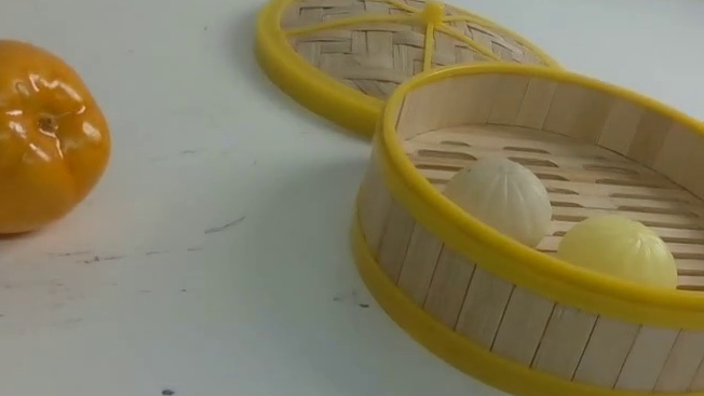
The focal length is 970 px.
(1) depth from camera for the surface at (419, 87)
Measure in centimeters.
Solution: 51.1 cm from the camera.
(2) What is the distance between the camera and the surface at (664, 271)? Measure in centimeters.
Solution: The camera is 42.6 cm from the surface at (664, 271).
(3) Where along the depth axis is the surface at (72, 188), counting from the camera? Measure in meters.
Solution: About 0.422 m from the camera.
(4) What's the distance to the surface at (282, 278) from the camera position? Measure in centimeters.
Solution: 45.2 cm from the camera.
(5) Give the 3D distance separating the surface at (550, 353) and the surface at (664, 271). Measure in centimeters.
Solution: That's roughly 6.9 cm.
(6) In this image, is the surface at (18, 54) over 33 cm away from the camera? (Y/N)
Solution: Y
